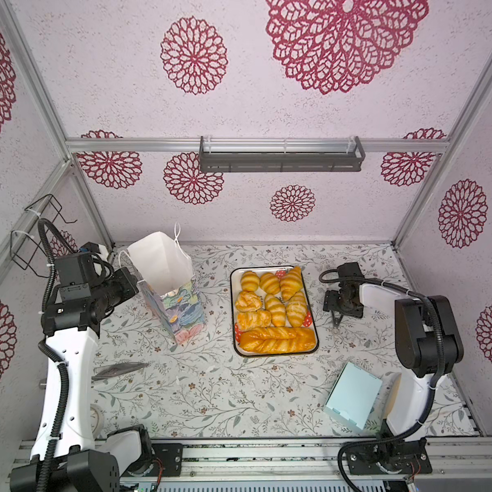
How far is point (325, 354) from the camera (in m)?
0.937
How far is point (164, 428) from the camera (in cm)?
80.8
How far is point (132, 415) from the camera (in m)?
0.828
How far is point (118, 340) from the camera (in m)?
0.973
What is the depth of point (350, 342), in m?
0.971
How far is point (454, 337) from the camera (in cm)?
54.5
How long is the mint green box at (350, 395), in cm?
16.0
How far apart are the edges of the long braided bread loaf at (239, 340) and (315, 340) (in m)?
0.234
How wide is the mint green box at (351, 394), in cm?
11.0
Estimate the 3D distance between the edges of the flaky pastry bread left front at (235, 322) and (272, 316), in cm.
11.6
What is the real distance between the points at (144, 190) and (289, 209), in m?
0.540
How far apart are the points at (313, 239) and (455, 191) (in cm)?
50.3
